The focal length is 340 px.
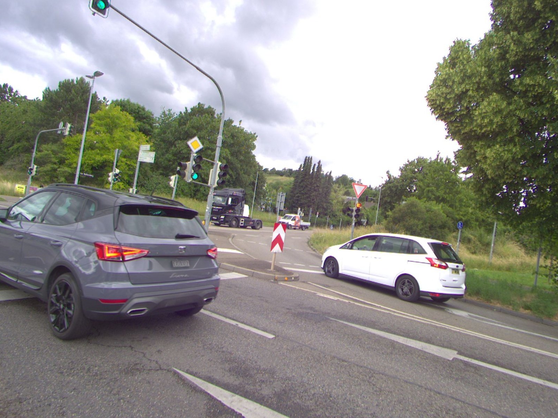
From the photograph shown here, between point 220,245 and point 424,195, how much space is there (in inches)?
1372

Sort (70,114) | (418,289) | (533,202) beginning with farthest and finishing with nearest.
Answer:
(70,114) > (533,202) > (418,289)

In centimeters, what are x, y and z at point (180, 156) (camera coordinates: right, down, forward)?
(-1584, -804, 5676)

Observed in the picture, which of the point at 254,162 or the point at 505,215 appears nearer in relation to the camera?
the point at 505,215

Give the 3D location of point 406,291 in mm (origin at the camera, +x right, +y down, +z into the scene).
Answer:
(3206, 1992, 8419)

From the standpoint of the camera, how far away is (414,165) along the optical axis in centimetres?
4363

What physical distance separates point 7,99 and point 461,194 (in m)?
67.8

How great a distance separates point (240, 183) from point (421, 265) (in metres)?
56.5

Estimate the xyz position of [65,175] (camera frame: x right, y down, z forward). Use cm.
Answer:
(-2708, -412, 4581)

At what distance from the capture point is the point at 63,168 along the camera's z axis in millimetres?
46366

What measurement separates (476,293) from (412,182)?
34.6m

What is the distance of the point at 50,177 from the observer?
4625 cm

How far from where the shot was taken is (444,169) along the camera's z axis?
34421 millimetres

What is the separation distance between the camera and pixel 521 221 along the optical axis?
11367 millimetres

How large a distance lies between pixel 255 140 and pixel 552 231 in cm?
5524

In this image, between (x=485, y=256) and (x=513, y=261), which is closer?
(x=513, y=261)

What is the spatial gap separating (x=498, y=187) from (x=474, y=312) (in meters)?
4.74

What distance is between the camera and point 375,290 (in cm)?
943

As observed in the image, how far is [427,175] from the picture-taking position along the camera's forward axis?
40.9m

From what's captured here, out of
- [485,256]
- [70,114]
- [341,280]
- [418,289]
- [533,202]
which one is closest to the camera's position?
[418,289]

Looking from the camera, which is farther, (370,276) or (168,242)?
(370,276)

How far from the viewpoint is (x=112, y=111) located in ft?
165

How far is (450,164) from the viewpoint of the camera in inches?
1316
